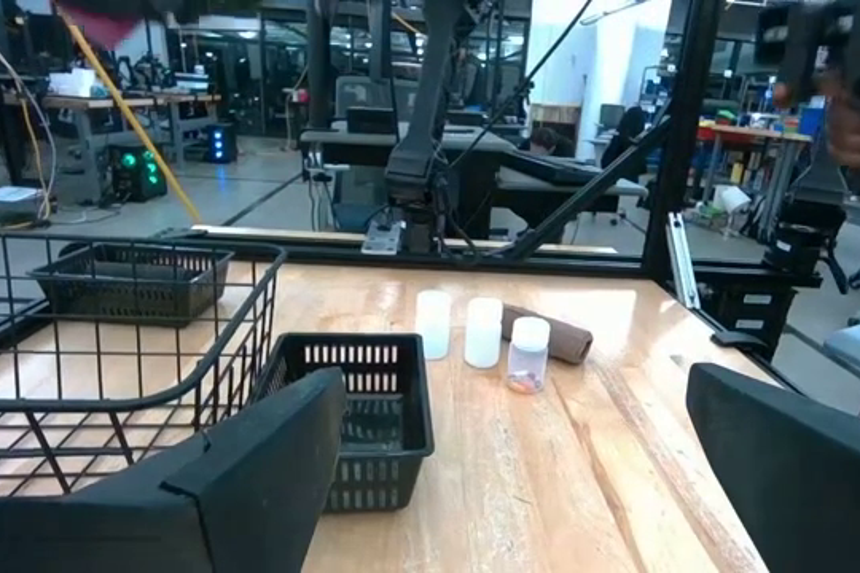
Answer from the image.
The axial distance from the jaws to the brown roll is 36.5cm.
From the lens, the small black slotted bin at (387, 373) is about 42.5cm away.
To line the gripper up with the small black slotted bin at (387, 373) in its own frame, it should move 8.0cm left and 15.2cm down.
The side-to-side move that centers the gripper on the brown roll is 8.7cm right.
